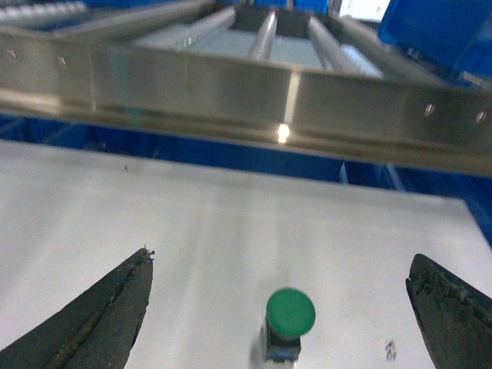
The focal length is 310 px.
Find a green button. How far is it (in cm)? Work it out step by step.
Position in the image: (290, 313)
Edges: (272, 294), (308, 331)
Size in pixels = sqrt((308 - 272)**2 + (331 - 294)**2) = 52 px
Actual size ~ 3.6 cm
Depth = focal length * actual size / size in pixels = 310 * 3.6 / 52 = 21.5 cm
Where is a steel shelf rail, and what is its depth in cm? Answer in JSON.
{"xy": [47, 73], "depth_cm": 34.5}
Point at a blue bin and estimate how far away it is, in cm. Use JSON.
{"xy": [462, 49], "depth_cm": 37.2}
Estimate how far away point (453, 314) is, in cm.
7.8
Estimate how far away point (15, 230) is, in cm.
35.4
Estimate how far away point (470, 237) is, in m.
0.408
